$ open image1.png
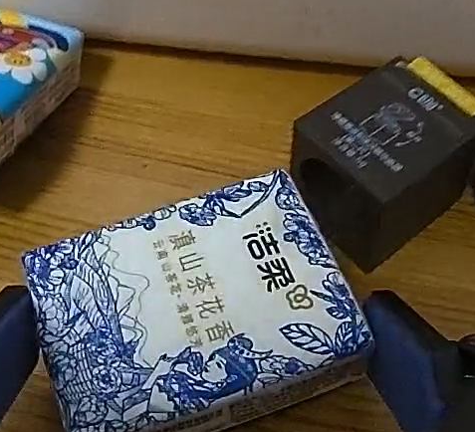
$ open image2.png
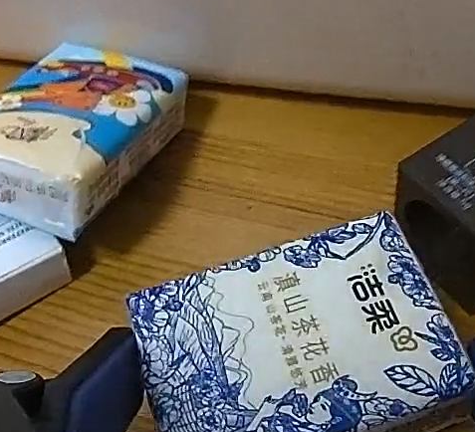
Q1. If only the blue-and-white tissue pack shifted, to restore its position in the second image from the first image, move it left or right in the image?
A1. Right

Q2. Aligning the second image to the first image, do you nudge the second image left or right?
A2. Left

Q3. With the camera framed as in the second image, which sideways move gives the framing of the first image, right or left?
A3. Right

